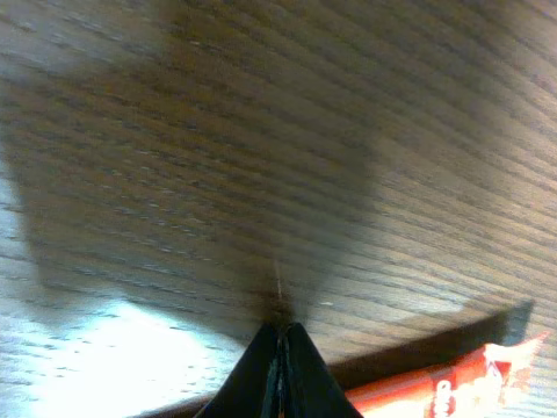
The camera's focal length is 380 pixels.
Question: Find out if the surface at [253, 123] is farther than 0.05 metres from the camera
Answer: yes

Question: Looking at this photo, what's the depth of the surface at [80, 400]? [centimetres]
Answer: 8.8 centimetres

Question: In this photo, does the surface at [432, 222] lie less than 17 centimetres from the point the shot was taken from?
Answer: yes

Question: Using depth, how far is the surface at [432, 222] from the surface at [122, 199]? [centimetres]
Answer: 7.1 centimetres

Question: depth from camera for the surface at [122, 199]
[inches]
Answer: 2.8 inches

